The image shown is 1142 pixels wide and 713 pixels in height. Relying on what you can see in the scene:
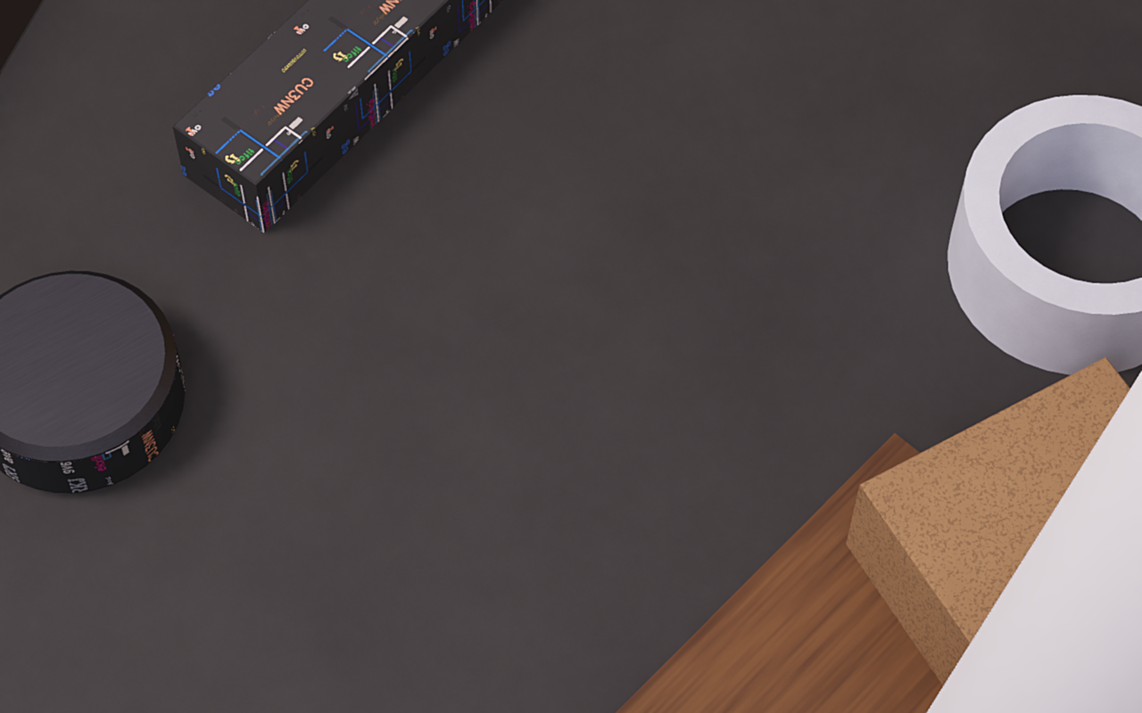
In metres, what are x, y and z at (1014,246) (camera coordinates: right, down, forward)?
(0.173, -0.043, 1.009)

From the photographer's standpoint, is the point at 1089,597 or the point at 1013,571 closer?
the point at 1089,597

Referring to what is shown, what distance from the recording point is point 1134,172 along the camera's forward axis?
105.5cm

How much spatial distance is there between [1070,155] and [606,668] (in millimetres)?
290

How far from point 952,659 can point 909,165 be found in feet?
0.783

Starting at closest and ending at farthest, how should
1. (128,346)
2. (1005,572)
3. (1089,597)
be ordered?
(1089,597) → (1005,572) → (128,346)

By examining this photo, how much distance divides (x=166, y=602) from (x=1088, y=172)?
0.414 meters

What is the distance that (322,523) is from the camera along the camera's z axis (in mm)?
1000

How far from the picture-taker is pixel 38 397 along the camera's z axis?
0.987 meters

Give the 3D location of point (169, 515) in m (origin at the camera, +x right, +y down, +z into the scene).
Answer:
(-0.156, 0.062, 1.002)

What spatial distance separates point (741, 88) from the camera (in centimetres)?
110.5

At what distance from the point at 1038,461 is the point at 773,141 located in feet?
0.681

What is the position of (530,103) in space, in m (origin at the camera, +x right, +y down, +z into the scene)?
(-0.017, -0.108, 1.100)

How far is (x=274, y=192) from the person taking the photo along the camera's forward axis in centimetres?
105.2

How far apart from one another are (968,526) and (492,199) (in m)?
0.256

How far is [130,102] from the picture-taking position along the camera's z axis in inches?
43.27

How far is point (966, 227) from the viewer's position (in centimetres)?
101.9

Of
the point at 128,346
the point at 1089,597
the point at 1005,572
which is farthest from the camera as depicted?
the point at 128,346

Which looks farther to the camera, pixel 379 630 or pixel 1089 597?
pixel 379 630

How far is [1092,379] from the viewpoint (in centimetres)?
97.2

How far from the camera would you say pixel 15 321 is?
100.4 centimetres

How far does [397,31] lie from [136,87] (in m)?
0.119

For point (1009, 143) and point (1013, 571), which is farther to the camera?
point (1009, 143)
